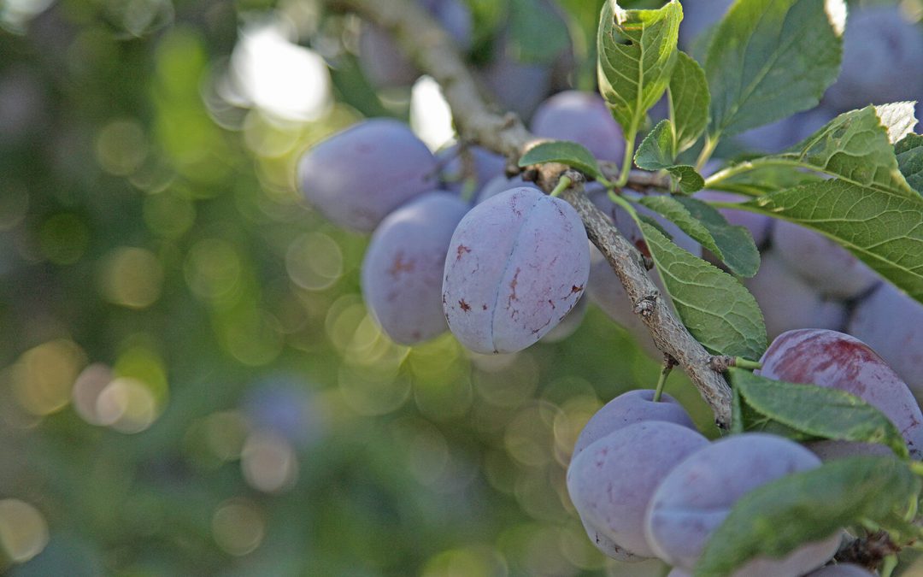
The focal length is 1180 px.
Query: What's the difference between how far the point at [830, 42] is and how far the green leaf at [819, 410] is from the camera in centimeters?
Result: My estimate is 10.3 centimetres.
Query: Give me the depth of the plum at [719, 494]. Report lengths in centimeters.
Result: About 26.0 centimetres.
Query: how far away is the leaf stem at [627, 157] from the camera in this shot
Report lengths in centimeters.
Result: 35.9 centimetres.
Query: What's the camera's distance to the point at [839, 178] in centimeters?
Result: About 32.5 centimetres from the camera.
Query: Camera-to-point at [460, 166] range in centimeters?
Result: 43.7 centimetres or so.
Query: I need the actual distance from the green leaf at [819, 410] to the plum at [719, 494], not the on-screen one. Report lengths in centimeters.
Result: Around 3.5 centimetres.
Query: How far into the scene is the point at [569, 121], counting from the camera in centimeters?
Result: That's 43.4 centimetres.
Query: How far are the leaf stem at [627, 157] and the point at [460, 166] from each other in centimeters?
Result: About 9.3 centimetres, straight-line.
